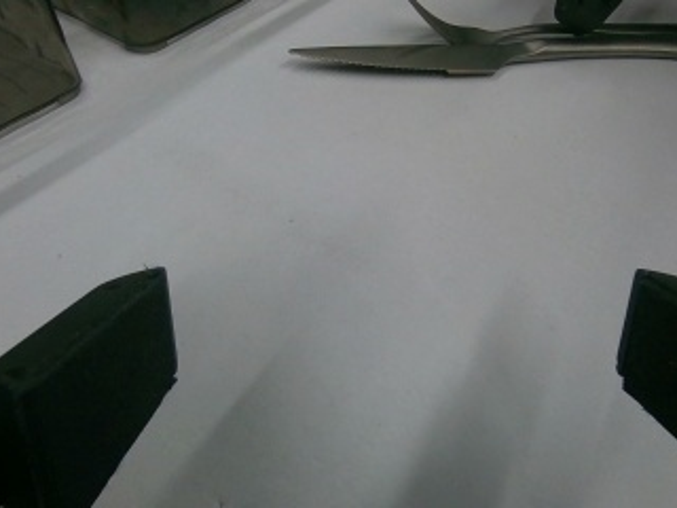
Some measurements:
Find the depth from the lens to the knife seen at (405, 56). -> 8.3 inches
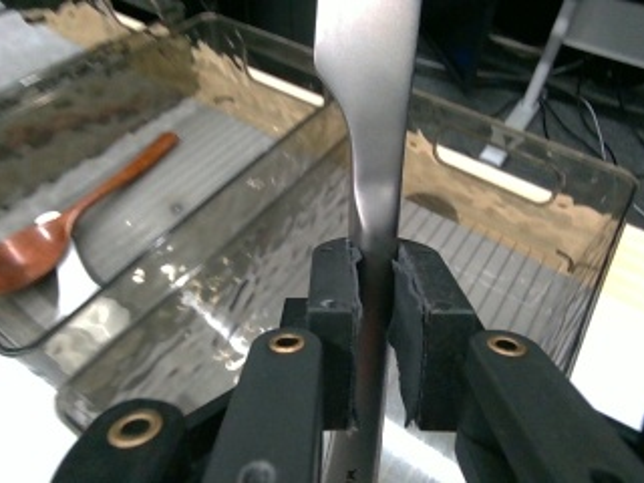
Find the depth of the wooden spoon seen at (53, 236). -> 11.2 inches
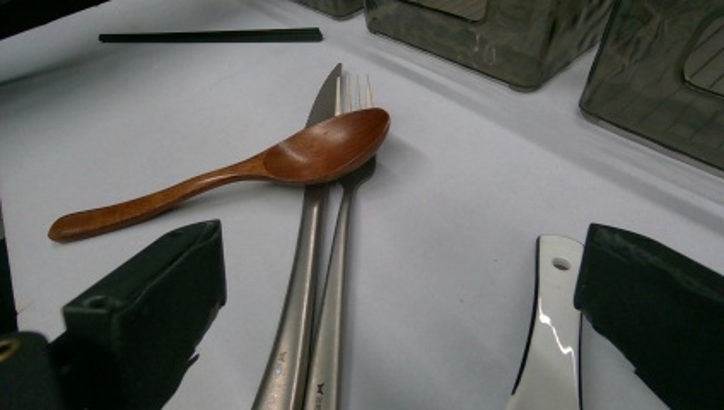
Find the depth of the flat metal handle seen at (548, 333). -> 4.5 inches
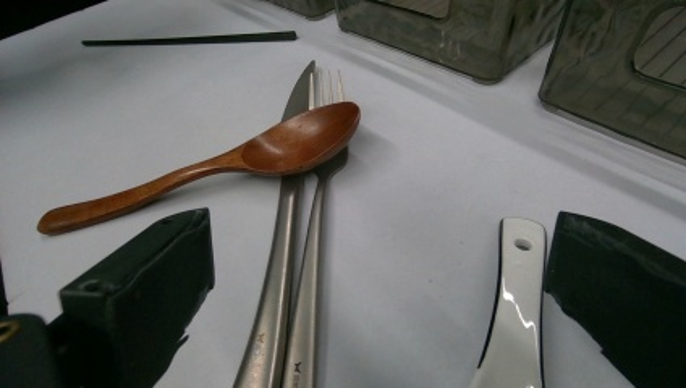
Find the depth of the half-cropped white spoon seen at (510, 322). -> 4.4 inches
